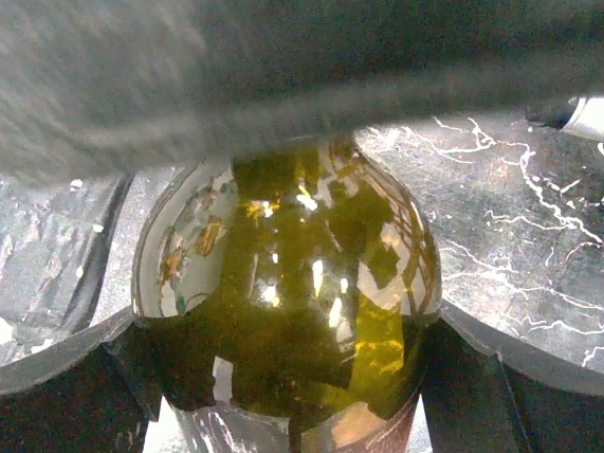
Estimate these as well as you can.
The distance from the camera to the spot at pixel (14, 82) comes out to 3.9 cm.
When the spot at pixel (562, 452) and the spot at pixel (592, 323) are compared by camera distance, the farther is the spot at pixel (592, 323).
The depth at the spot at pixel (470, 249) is 29.2 cm.
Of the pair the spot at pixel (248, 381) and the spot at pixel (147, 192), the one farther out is the spot at pixel (147, 192).
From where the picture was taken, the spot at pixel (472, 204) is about 29.8 cm away.
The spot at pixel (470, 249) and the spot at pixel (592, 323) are 9.5 cm apart.
